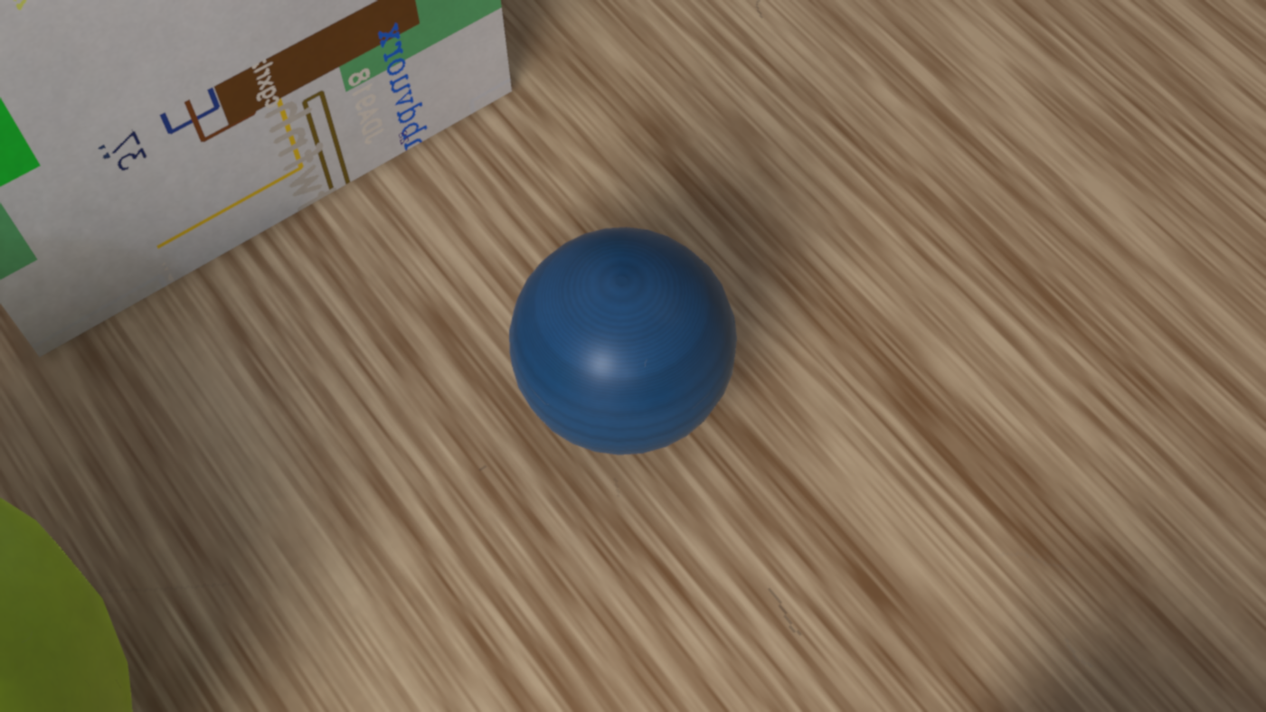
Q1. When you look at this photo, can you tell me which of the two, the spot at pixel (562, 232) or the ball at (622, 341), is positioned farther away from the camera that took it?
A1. The spot at pixel (562, 232)

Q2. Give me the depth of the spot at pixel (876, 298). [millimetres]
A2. About 247 mm

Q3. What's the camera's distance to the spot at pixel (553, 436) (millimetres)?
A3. About 235 mm

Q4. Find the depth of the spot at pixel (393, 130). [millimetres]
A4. About 255 mm

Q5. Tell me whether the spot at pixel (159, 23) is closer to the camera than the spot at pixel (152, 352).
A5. Yep

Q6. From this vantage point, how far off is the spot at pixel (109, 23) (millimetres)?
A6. About 201 mm

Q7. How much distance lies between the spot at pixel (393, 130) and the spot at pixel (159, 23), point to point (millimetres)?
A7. About 55 mm

